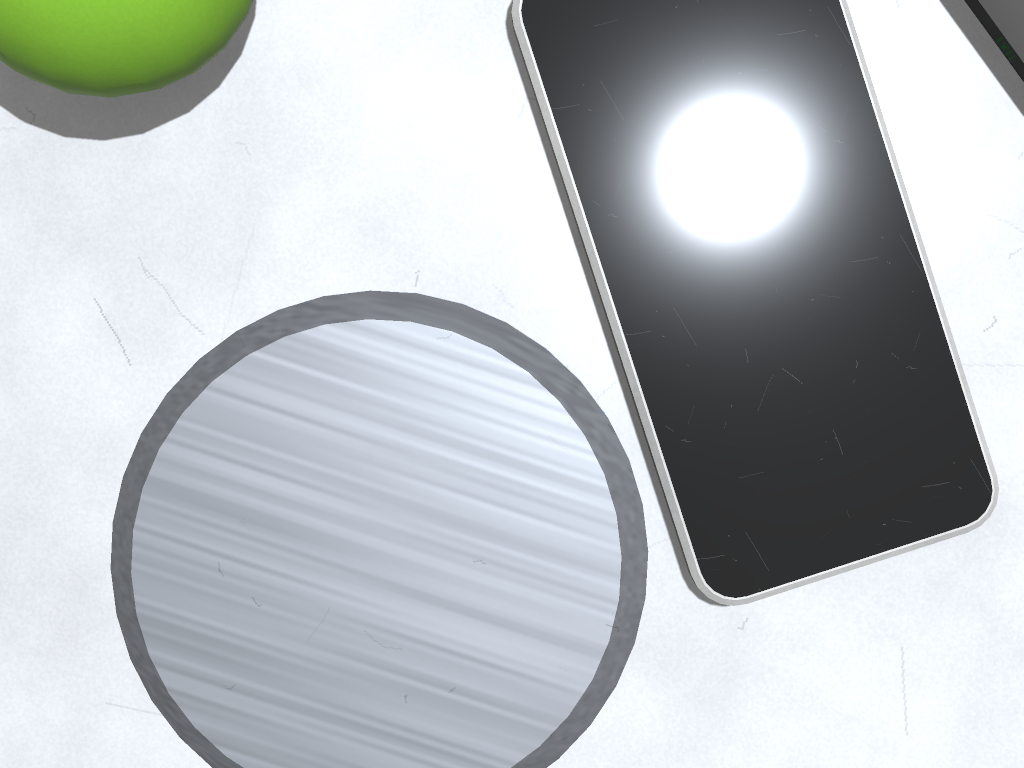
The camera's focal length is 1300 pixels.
Compared with the can @ (379, 543), is the spot at pixel (674, 479) farther from the camera? Reply YES or NO. YES
How far away does the spot at pixel (218, 430) sit from the point where this was shot, in metres? 0.174m
Estimate, in the real 3D scene, the distance from the spot at pixel (218, 430) to the spot at pixel (912, 377). [metres] 0.161m
how far away is the spot at pixel (836, 477) from the camera in this shot
[metres] 0.276m
Now find how far the spot at pixel (836, 477) is from the can @ (379, 543). [metres] 0.134m
How far from the spot at pixel (8, 103) is the spot at pixel (674, 479), in metres? 0.165m
If I'm looking through this camera, how far away is the spot at pixel (866, 312), in metres? 0.276m
If you measured straight from the spot at pixel (866, 312) to the spot at pixel (846, 72) with a ruler, what would you get, in metres? 0.051m
